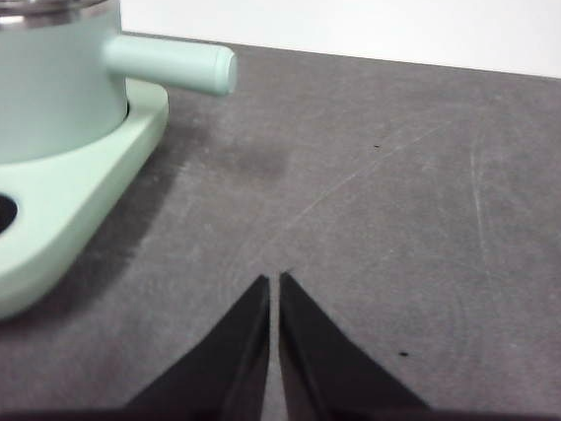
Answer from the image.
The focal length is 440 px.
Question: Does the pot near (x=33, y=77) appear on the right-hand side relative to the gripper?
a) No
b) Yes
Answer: a) No

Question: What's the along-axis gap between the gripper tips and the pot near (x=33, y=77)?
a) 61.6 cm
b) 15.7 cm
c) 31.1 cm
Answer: b) 15.7 cm

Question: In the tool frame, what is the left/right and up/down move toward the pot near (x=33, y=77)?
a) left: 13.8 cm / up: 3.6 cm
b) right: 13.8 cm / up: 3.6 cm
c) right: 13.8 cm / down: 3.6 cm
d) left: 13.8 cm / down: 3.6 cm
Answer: a) left: 13.8 cm / up: 3.6 cm

